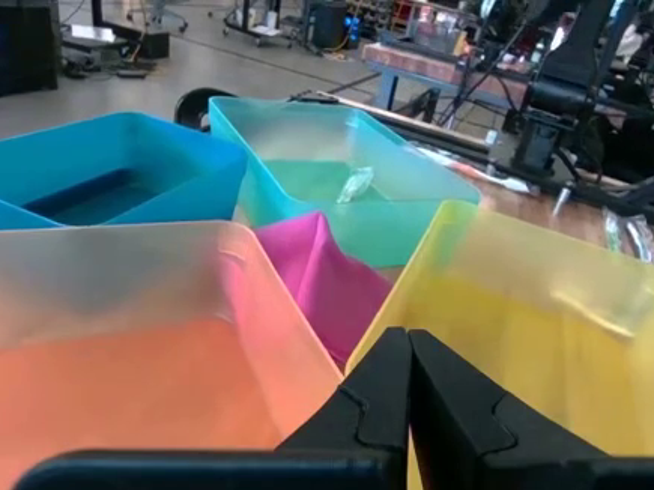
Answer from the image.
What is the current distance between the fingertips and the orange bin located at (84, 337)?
Approximately 27.8 cm
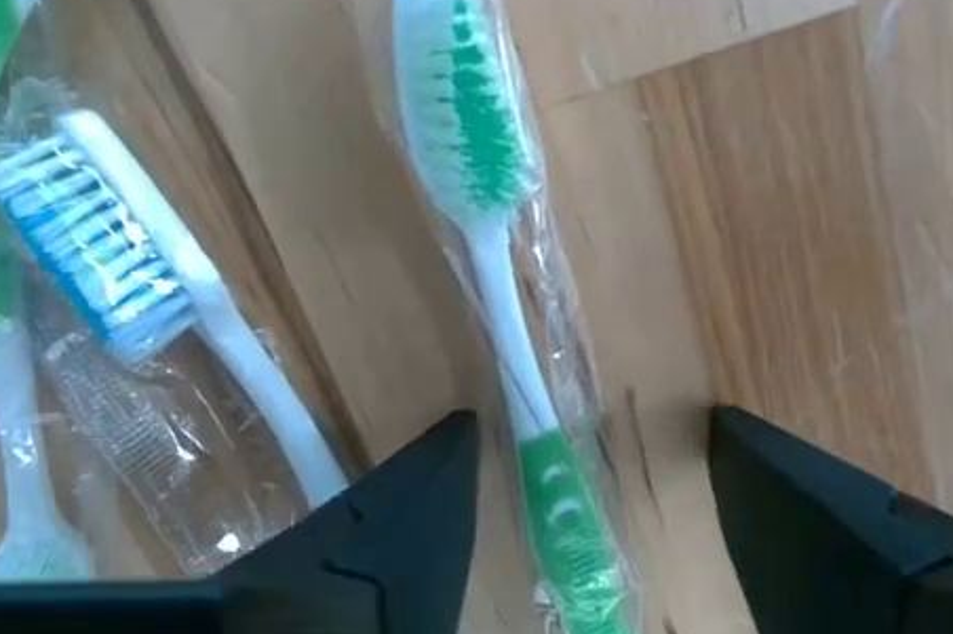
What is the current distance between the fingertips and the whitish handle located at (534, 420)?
Approximately 1.7 cm
